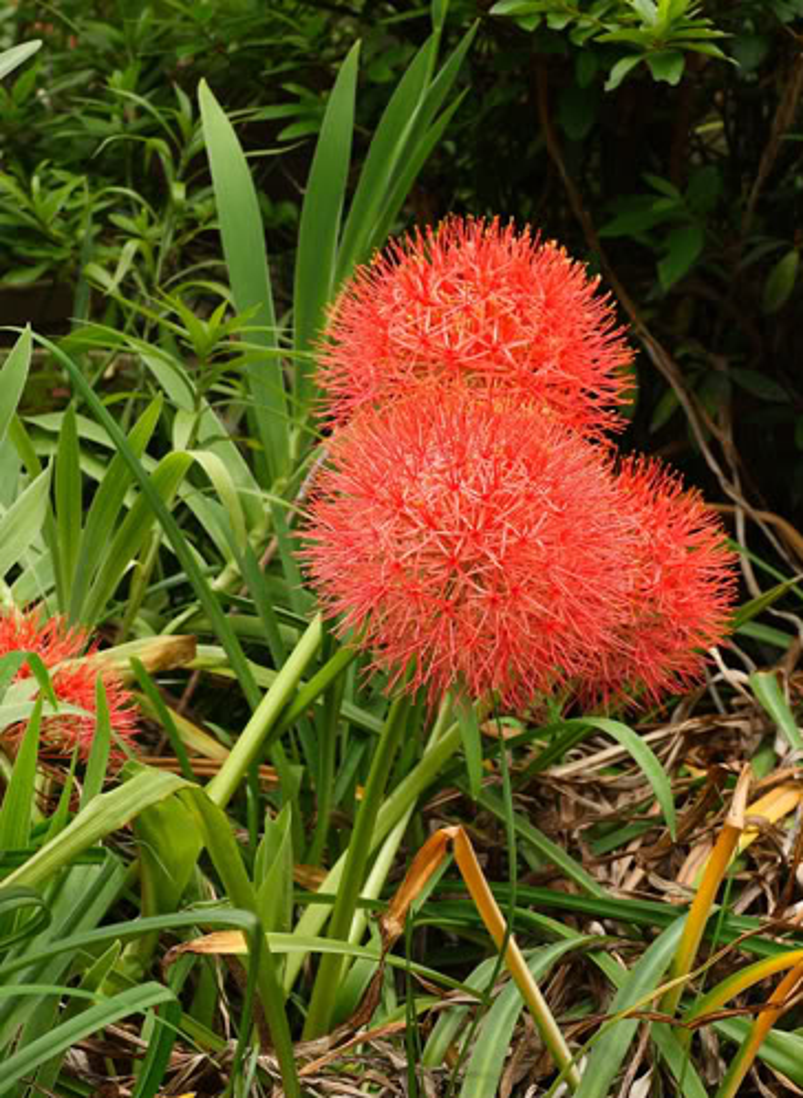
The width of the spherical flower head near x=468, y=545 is 0.6 ft.
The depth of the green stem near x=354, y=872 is 4.0 ft.
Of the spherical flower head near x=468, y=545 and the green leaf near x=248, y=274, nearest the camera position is the spherical flower head.
